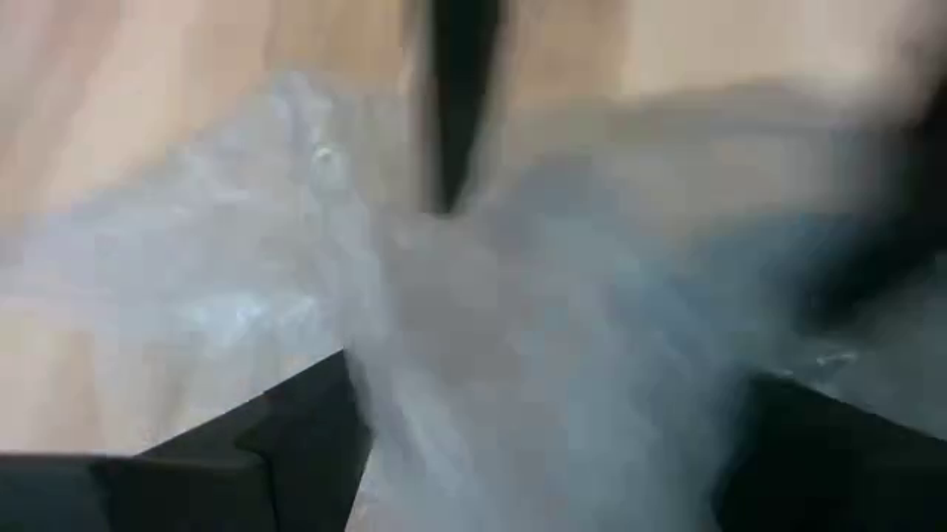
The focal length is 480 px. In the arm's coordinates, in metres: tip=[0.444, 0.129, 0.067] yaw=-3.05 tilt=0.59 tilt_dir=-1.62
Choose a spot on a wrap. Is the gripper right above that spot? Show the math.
Wrap: at (489, 296)
Going straight down, the gripper lands at: (488, 360)
Error right in the image ≈ 0.001 m
Error up in the image ≈ 0.023 m
Image right, in the arm's axes = (cos(yaw), sin(yaw)) = (cos(-3.05), sin(-3.05)) = (-0.996, -0.091)
Image up, in the arm's axes = (-sin(yaw), cos(yaw)) = (0.091, -0.996)
Move = error right · image right + error up · image up = 0.001 · (-0.996, -0.091) + 0.023 · (0.091, -0.996) = (0.001, -0.023) m
Goal = tip + move = (0.444, 0.129) + (0.001, -0.023) = (0.445, 0.106) m
Distance to move = √(0.001² + (-0.023)²) = 0.023 m
Lined up (within 0.02 m)? 0.023 ≥ 0.02, so no
